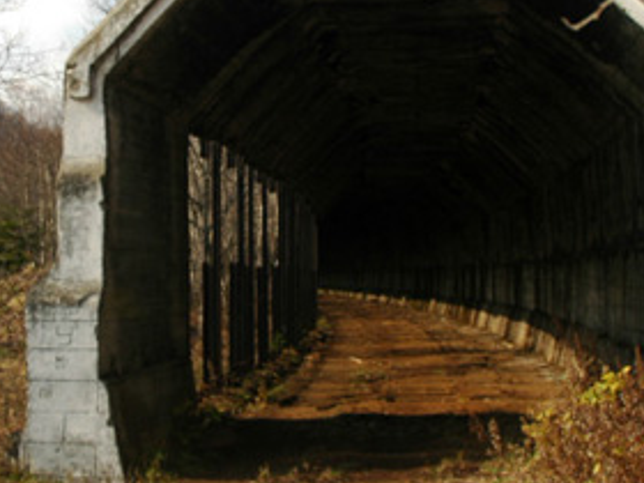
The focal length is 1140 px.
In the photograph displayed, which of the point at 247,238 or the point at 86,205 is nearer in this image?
the point at 86,205

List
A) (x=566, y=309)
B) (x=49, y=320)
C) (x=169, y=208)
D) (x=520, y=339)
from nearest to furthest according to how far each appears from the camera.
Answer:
(x=49, y=320) < (x=169, y=208) < (x=566, y=309) < (x=520, y=339)

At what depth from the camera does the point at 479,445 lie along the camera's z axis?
12626mm

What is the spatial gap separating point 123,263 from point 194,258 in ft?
71.5

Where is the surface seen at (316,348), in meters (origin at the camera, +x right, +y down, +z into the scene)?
(-0.16, 2.43, 26.05)

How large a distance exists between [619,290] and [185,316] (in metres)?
5.37

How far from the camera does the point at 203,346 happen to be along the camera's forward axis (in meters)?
16.1

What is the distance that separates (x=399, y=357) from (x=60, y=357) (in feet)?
45.6

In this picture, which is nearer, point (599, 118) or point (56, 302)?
point (56, 302)

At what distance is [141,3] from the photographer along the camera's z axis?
1028cm

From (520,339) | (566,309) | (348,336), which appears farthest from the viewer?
(348,336)

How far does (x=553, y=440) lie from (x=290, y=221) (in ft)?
57.0

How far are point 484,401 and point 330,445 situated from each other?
393 centimetres

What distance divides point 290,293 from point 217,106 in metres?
11.2

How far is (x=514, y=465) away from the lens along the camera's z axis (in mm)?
10595

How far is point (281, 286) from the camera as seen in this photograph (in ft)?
77.9

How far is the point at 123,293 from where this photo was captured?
10964 mm

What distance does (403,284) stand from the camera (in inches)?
1710

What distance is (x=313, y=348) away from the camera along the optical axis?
85.1 feet

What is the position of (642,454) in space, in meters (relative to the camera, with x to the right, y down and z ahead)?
(1.67, 1.12, 6.24)

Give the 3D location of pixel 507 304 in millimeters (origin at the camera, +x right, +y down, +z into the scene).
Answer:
(4155, 1423, 26450)

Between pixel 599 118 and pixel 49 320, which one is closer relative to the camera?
pixel 49 320

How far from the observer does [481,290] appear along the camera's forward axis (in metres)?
29.9
